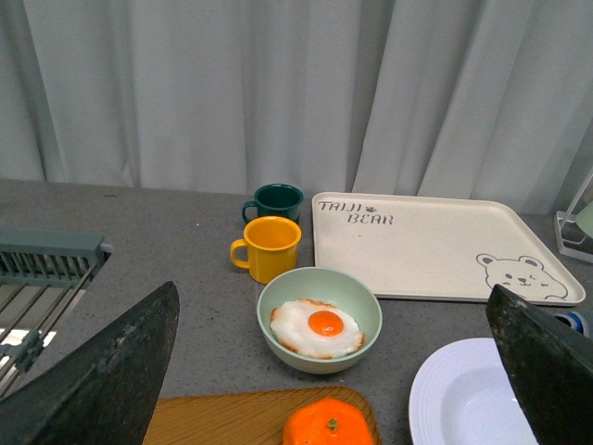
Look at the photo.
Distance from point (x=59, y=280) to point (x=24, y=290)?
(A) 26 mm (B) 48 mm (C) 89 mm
B
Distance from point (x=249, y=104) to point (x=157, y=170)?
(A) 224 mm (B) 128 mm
A
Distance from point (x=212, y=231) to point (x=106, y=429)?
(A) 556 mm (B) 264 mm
A
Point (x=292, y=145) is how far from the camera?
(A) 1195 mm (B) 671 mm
B
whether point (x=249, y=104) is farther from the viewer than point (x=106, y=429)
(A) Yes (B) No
A
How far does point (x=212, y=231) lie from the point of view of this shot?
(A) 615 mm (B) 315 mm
A
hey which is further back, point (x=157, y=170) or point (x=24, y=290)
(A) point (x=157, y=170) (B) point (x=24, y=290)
A
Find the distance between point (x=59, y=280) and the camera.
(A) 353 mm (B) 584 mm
B
